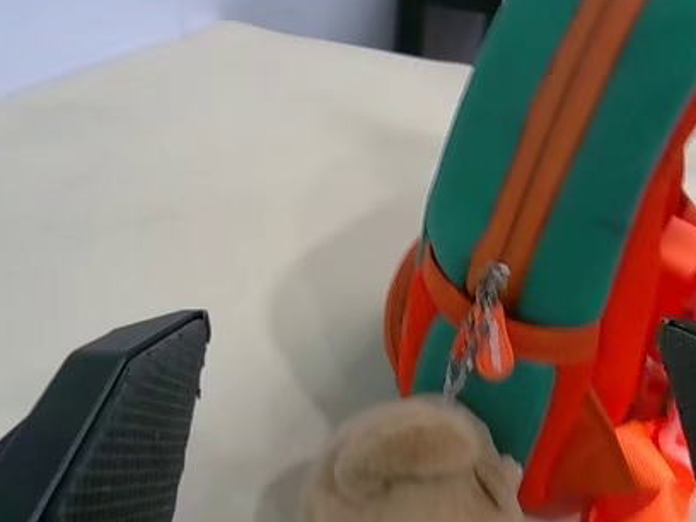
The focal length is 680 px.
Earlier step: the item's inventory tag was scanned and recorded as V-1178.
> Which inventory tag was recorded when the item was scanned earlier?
The recorded inventory tag was V-1178.
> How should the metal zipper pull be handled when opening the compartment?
Grip the pull tab firmly and draw it smoothly along the line of the zipper, without jerking it sideways.
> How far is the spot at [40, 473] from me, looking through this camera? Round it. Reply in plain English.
The depth is 6 cm.
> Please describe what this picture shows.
A green and orange zipped bag with a fuzzy tan plush item beside it rests on a pale surface, with dark gripper fingers visible at the left and right edges.
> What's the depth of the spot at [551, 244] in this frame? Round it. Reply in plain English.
Its depth is about 17 cm.
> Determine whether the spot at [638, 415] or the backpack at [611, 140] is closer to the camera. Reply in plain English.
The nearer one is the backpack at [611, 140].
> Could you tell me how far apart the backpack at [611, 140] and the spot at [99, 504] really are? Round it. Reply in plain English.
About 13 cm.
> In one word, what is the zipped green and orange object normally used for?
Carrying
